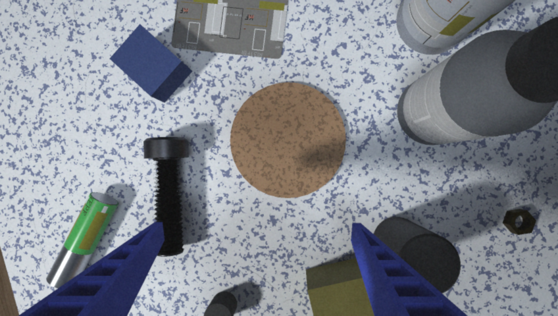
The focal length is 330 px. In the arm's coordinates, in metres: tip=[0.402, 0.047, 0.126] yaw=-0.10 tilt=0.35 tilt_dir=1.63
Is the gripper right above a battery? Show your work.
Battery: pixel (82, 238)
Going straight down, the gripper lands at: (271, 209)
Error right in the picture ~ -0.134 m
Error up in the picture ~ -0.019 m
Picture right, in the arm's axes = (cos(yaw), sin(yaw)) = (cos(-0.10), sin(-0.10)) = (0.995, -0.100)
Picture up, in the arm's axes = (-sin(yaw), cos(yaw)) = (0.100, 0.995)
Move = error right * picture right + error up * picture up = -0.134 * (0.995, -0.100) + (-0.019) * (0.100, 0.995) = (-0.135, -0.006) m
Goal = tip + move = (0.402, 0.047) + (-0.135, -0.006) = (0.267, 0.041) m
Distance to move = sqrt((-0.135)**2 + (-0.006)**2) = 0.135 m
Lined up (within 0.02 m)? 0.135 >= 0.02, so no
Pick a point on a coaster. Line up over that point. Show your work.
Coaster: pixel (287, 140)
Going straight down, the gripper lands at: (271, 209)
Error right in the picture ~ 0.013 m
Error up in the picture ~ 0.052 m
Picture right, in the arm's axes = (cos(yaw), sin(yaw)) = (cos(-0.10), sin(-0.10)) = (0.995, -0.100)
Picture up, in the arm's axes = (-sin(yaw), cos(yaw)) = (0.100, 0.995)
Move = error right * picture right + error up * picture up = 0.013 * (0.995, -0.100) + 0.052 * (0.100, 0.995) = (0.018, 0.050) m
Goal = tip + move = (0.402, 0.047) + (0.018, 0.050) = (0.420, 0.097) m
Distance to move = sqrt(0.018**2 + 0.050**2) = 0.053 m
Lined up before moving (within 0.02 m)? 0.053 >= 0.02, so no
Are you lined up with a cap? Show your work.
Cap: pixel (222, 305)
Going straight down, the gripper lands at: (271, 209)
Error right in the picture ~ -0.032 m
Error up in the picture ~ -0.062 m
Picture right, in the arm's axes = (cos(yaw), sin(yaw)) = (cos(-0.10), sin(-0.10)) = (0.995, -0.100)
Picture up, in the arm's axes = (-sin(yaw), cos(yaw)) = (0.100, 0.995)
Move = error right * picture right + error up * picture up = -0.032 * (0.995, -0.100) + (-0.062) * (0.100, 0.995) = (-0.038, -0.058) m
Goal = tip + move = (0.402, 0.047) + (-0.038, -0.058) = (0.364, -0.011) m
Distance to move = sqrt((-0.038)**2 + (-0.058)**2) = 0.069 m
Lined up (within 0.02 m)? 0.069 >= 0.02, so no
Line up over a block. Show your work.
Block: pixel (338, 290)
Going straight down, the gripper lands at: (271, 209)
Error right in the picture ~ 0.046 m
Error up in the picture ~ -0.045 m
Picture right, in the arm's axes = (cos(yaw), sin(yaw)) = (cos(-0.10), sin(-0.10)) = (0.995, -0.100)
Picture up, in the arm's axes = (-sin(yaw), cos(yaw)) = (0.100, 0.995)
Move = error right * picture right + error up * picture up = 0.046 * (0.995, -0.100) + (-0.045) * (0.100, 0.995) = (0.041, -0.049) m
Goal = tip + move = (0.402, 0.047) + (0.041, -0.049) = (0.443, -0.002) m
Distance to move = sqrt(0.041**2 + (-0.049)**2) = 0.064 m
Lined up before moving (within 0.02 m)? 0.064 >= 0.02, so no
